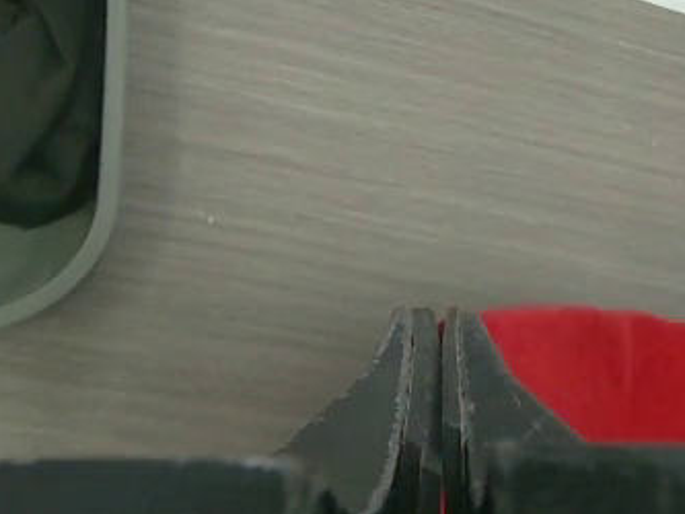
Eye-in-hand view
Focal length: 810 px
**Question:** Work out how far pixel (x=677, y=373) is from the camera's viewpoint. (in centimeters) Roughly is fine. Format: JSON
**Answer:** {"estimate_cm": 34}

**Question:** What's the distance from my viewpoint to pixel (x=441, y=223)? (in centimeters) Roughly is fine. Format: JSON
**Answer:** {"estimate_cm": 46}

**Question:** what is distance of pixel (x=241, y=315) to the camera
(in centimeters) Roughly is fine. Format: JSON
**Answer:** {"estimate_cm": 42}

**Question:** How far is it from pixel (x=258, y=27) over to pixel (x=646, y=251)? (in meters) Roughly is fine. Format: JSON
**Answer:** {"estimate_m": 0.27}

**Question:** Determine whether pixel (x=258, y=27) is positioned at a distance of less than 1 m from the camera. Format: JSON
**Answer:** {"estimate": true}

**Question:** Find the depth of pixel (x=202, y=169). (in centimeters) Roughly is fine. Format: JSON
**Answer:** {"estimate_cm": 44}

